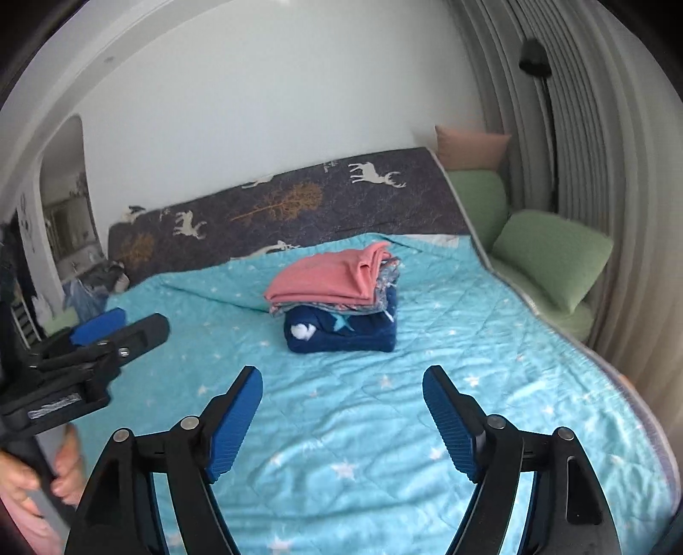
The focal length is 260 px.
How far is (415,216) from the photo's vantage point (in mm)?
1002

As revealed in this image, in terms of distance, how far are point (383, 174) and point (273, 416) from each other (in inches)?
43.73

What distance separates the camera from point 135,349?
0.13 meters

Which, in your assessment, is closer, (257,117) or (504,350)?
(504,350)

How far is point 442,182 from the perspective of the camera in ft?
3.47

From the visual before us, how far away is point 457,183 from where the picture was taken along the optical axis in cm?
106.3

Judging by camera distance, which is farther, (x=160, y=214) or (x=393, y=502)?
(x=160, y=214)

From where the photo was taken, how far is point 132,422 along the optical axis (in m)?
0.32

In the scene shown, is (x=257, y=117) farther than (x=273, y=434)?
Yes

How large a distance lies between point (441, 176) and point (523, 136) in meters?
0.51

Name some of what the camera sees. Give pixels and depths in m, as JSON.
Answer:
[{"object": "quilt", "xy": [490, 341], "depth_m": 0.449}]

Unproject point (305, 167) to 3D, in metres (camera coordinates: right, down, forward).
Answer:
(-0.198, -0.691, 1.248)

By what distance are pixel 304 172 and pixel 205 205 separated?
0.55 meters

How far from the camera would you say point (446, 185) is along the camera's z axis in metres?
1.05

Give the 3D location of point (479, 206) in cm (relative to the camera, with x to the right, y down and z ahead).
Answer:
(63.8, -43.1, 105.6)

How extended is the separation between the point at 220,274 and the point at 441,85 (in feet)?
5.08

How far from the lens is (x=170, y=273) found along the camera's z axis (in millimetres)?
1008

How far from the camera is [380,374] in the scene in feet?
1.27
